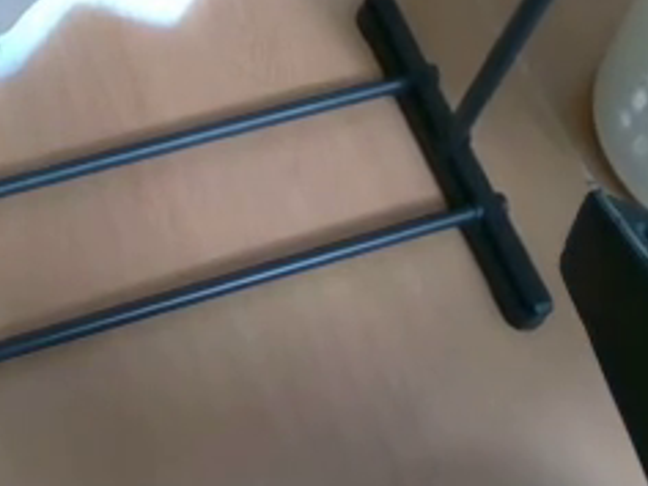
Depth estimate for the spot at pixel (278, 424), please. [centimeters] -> That's 81.5 centimeters.
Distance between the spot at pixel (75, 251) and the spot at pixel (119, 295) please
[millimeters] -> Roughly 64 millimeters.
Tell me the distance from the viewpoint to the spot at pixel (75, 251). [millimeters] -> That's 858 millimeters.
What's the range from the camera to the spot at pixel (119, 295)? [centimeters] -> Approximately 84.5 centimeters.
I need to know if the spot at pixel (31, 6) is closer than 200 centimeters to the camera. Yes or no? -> yes
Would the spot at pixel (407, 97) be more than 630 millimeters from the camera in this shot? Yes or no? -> yes
